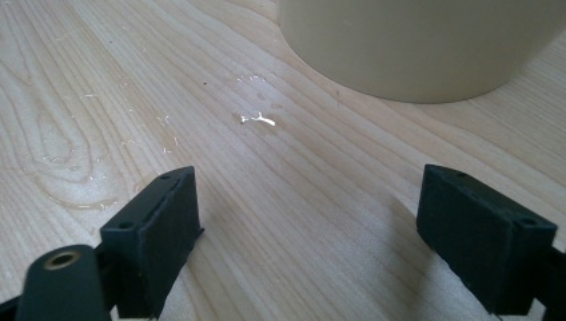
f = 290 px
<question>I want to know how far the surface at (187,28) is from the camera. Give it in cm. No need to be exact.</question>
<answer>16 centimeters</answer>
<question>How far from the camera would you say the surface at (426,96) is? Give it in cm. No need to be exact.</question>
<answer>12 centimeters</answer>
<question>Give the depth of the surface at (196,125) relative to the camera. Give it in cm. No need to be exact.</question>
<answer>12 centimeters</answer>
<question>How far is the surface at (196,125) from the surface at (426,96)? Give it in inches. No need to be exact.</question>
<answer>4 inches</answer>
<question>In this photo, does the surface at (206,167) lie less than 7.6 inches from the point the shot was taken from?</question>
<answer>yes</answer>
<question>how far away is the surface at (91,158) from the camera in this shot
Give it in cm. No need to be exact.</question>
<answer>12 centimeters</answer>
